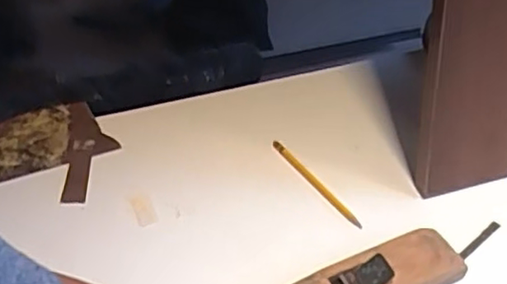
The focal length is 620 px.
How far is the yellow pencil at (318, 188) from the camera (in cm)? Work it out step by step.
Edges: (273, 141), (361, 228)
Physical size parallel to the image plane ≈ 15.0 cm
Size in pixels = sqrt((361 - 273)^2 + (228 - 141)^2) = 124 px
Distance = focal length * physical size / size in pixels = 620 * 15.0 / 124 = 75.0 cm
